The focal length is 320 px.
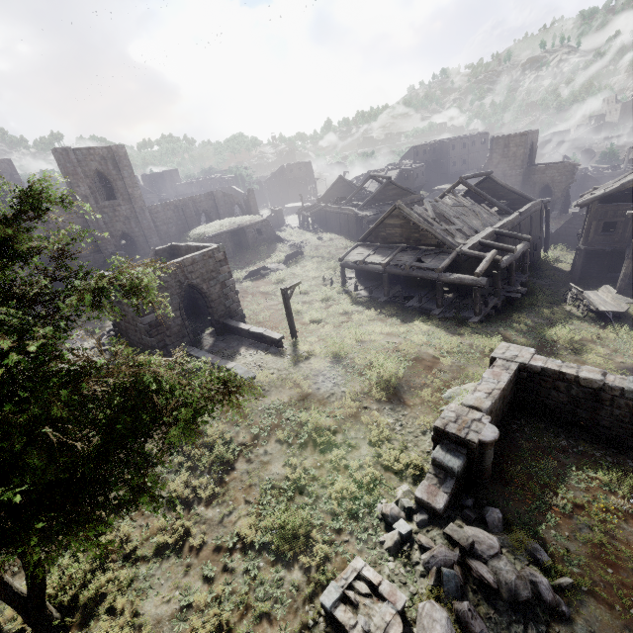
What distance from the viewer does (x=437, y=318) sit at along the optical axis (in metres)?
20.3

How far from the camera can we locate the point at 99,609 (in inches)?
298

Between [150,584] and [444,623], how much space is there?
703cm

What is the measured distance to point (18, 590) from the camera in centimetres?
668

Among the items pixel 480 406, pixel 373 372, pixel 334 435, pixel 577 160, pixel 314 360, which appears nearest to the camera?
pixel 480 406

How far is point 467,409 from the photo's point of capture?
1026 cm

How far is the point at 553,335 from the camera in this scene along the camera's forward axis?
17.2 m

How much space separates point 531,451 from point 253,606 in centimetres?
984

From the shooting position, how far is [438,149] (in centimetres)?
5891

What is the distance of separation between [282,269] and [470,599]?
27.7m

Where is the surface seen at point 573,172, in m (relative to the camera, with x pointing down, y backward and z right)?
(-18.84, -41.44, 33.60)

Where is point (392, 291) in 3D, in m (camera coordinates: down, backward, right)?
(-1.95, -24.48, 5.85)

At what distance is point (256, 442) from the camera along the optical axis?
39.1 feet

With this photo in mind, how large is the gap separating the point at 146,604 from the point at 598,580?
10783 millimetres

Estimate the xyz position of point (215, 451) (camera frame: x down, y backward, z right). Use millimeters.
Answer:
(4779, -11203, -3589)

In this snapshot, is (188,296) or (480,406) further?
(188,296)

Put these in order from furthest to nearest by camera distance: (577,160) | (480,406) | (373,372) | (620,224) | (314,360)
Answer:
(577,160) > (620,224) > (314,360) > (373,372) > (480,406)

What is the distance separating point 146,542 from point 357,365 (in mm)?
10097

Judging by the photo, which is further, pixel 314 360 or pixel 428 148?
pixel 428 148

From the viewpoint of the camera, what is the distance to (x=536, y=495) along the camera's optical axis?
9508mm

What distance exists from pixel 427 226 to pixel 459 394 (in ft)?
42.0

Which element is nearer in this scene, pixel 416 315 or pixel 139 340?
pixel 139 340

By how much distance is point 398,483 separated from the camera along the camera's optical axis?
10180mm
